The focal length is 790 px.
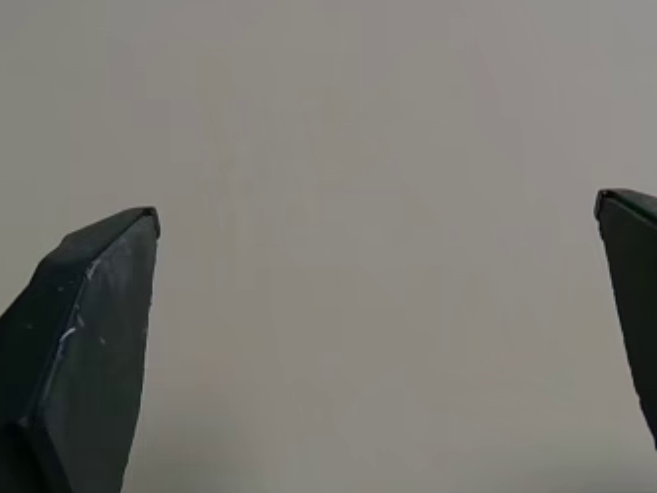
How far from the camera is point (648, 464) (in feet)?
0.720

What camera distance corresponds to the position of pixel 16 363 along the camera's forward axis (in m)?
0.085

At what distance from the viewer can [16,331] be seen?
90 mm

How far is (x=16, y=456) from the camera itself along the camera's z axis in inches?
3.17
